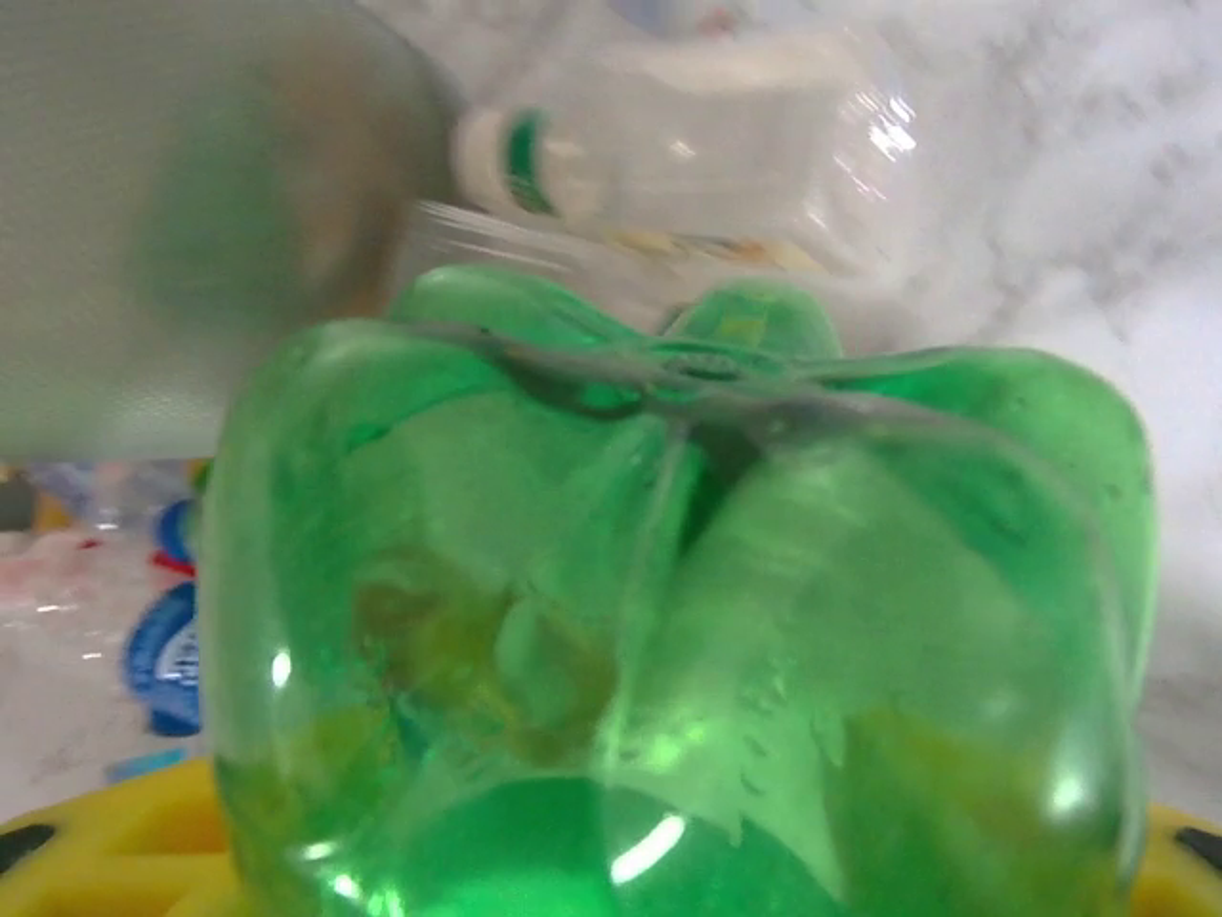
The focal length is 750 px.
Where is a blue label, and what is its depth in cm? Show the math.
Pixel: (163, 648)
Endpoints: (159, 601), (163, 718)
Span in pixels = √((163 − 159)² + (718 − 601)²) = 117 px
True span ≈ 5.4 cm
Distance = focal length × true span / span in pixels = 750 × 5.4 / 117 = 34.6 cm
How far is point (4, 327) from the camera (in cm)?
19.6
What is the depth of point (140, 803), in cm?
6.7
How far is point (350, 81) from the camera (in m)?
0.27
